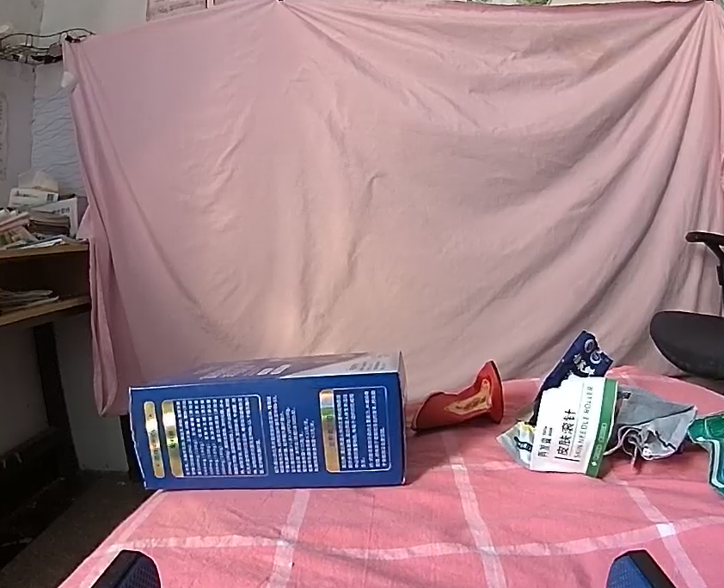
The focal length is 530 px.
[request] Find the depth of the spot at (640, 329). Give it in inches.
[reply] 50 in.
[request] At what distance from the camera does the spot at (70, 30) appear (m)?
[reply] 1.32 m.
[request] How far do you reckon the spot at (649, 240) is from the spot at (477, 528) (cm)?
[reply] 125 cm.
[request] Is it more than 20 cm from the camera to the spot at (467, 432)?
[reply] Yep.
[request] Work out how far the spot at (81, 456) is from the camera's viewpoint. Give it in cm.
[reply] 149 cm.
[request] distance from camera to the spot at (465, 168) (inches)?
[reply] 52 in.
